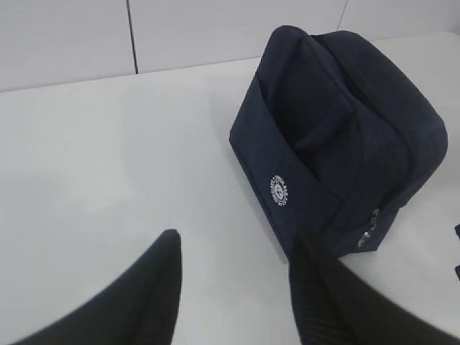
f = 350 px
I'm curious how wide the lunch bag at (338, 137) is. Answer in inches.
around 9 in
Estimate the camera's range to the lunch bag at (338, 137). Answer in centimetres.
around 32 cm
